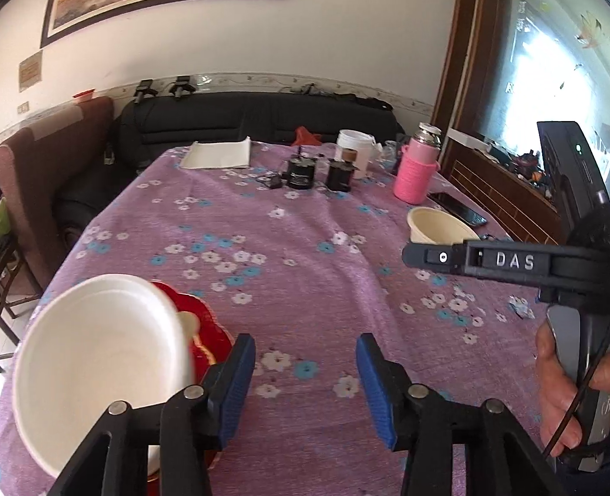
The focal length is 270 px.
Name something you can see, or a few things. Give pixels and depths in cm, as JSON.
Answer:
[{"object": "cream bowl", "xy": [438, 231], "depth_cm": 47.0}, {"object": "large white bowl", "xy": [103, 368], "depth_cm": 15.4}]

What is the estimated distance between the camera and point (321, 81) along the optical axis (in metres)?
1.556

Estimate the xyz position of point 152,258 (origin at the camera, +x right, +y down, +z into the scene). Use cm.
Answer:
(-20.9, 1.1, 32.3)

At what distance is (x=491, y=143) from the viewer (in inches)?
43.97

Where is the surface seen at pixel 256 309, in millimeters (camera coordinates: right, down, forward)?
(-53, 67, 287)

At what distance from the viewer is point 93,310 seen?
15.7cm

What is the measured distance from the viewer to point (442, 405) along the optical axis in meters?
0.062

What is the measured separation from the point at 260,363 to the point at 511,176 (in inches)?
50.88

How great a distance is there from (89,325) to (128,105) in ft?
5.687

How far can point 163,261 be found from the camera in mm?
323

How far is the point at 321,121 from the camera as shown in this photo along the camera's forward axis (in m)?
1.502

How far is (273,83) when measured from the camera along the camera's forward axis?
4.997 feet

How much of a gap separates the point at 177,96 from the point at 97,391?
1.685m

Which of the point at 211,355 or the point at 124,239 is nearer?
the point at 211,355

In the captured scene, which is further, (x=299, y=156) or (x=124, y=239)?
(x=299, y=156)

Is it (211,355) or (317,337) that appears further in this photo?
(317,337)

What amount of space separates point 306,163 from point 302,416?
1.538ft

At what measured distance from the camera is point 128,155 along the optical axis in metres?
1.280
